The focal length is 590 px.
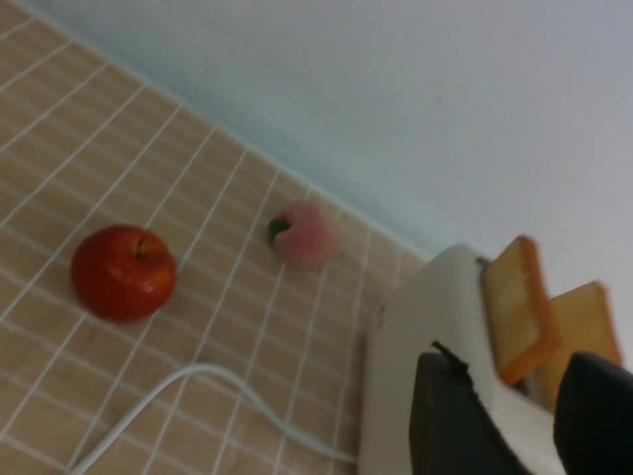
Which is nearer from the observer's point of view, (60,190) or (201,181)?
(60,190)

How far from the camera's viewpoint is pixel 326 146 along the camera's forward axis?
2.452 ft

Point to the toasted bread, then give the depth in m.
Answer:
(513, 307), 0.455 m

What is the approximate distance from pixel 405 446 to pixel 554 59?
42.4cm

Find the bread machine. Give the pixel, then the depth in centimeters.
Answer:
(421, 316), 52.0 centimeters

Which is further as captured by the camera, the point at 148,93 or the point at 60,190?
the point at 148,93

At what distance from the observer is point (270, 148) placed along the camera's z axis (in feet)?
2.500

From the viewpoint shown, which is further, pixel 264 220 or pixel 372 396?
pixel 264 220

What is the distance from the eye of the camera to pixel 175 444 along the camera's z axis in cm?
45.6

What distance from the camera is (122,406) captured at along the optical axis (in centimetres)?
44.8

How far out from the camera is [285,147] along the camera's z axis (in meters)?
0.757

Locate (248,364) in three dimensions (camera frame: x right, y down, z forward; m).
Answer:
(-0.063, 0.118, 0.549)

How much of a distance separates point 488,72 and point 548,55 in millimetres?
59

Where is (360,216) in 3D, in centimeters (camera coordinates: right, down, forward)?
(6.1, -2.9, 83.0)

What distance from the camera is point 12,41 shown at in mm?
633

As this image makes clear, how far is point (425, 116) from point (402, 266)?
0.219 m

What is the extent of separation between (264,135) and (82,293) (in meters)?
0.377

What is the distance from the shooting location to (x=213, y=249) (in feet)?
2.024

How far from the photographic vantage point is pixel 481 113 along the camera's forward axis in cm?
68.5
